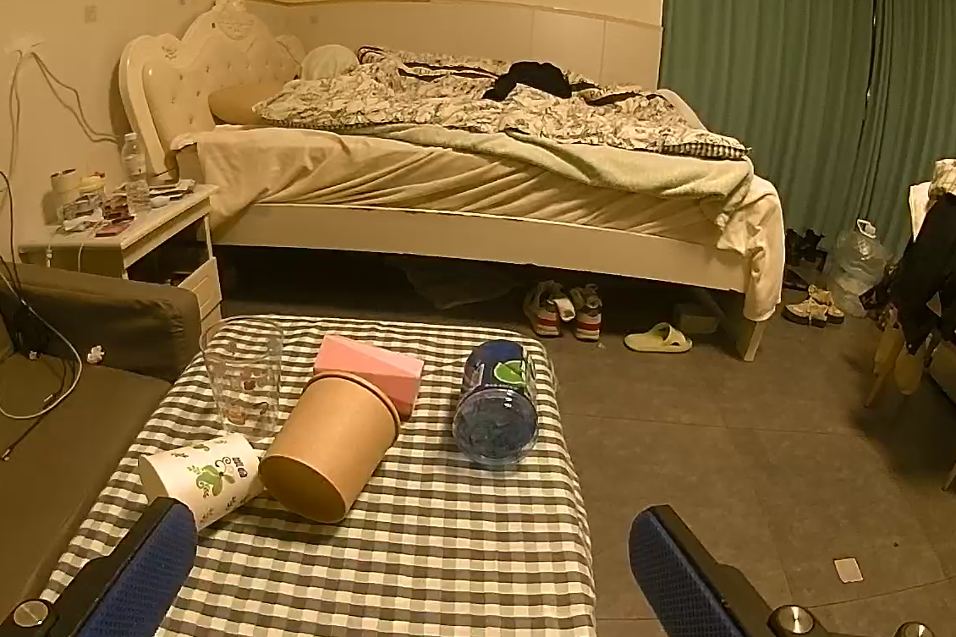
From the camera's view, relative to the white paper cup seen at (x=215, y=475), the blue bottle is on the right.
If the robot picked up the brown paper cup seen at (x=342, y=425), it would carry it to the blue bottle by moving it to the right in the frame.
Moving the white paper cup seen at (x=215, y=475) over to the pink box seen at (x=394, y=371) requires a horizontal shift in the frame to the right.
